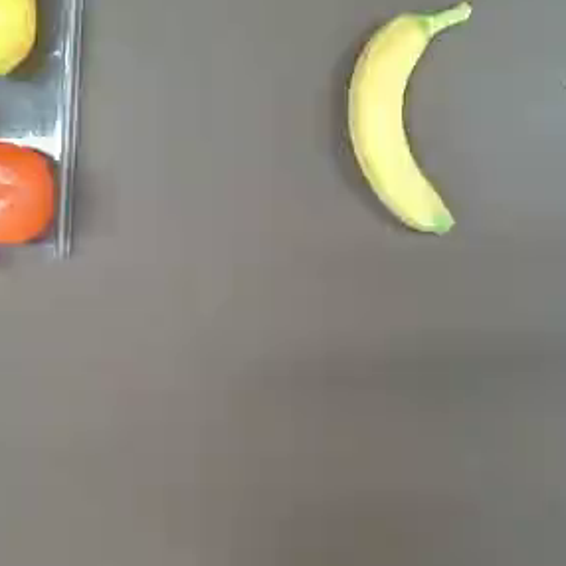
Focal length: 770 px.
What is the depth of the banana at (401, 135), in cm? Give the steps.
True span ≈ 15.2 cm
Edges: (395, 217), (412, 12)
Span in the image = sqrt((412 - 395)^2 + (217 - 12)^2) = 206 px
Depth = focal length * true span / span in the image = 770 * 15.2 / 206 = 56.8 cm
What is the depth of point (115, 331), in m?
0.64
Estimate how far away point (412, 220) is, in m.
0.60
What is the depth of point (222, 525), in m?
0.67
